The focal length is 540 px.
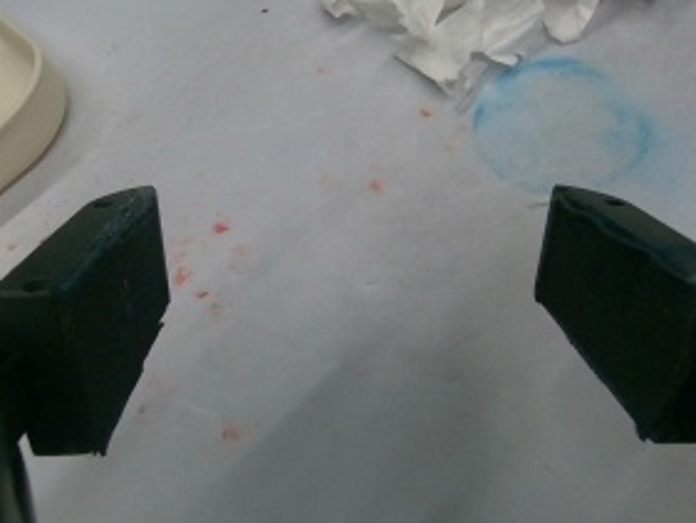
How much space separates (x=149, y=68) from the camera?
195 millimetres

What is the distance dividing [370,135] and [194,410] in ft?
0.298

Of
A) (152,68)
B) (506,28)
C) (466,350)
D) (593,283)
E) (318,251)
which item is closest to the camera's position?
(593,283)

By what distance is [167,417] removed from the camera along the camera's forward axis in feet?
0.418

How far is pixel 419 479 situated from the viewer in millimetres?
111

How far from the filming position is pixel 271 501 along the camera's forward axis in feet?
0.374

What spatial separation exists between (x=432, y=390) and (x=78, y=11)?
219 mm

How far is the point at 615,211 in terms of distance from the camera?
91 millimetres

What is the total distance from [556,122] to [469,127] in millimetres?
23

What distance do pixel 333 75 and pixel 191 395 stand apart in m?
0.109

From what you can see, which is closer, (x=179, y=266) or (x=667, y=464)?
(x=667, y=464)

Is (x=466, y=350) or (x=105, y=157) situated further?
(x=105, y=157)

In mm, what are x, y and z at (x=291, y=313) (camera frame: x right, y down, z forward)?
(-14, 13, 135)

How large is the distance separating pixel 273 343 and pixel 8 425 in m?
0.076

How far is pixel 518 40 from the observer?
16.7 centimetres

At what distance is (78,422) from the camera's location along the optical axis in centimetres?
7.4

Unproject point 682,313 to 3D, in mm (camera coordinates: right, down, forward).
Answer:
(45, 7, 73)

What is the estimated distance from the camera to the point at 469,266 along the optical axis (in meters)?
0.133

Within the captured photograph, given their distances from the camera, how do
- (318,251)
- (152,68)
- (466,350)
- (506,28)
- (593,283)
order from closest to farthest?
(593,283)
(466,350)
(318,251)
(506,28)
(152,68)

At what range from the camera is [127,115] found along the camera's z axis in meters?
0.185

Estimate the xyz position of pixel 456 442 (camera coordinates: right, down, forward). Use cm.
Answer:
(2.3, 3.8, 11.4)

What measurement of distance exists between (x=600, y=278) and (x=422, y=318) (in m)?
0.047

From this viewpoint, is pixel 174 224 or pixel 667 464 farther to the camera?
pixel 174 224
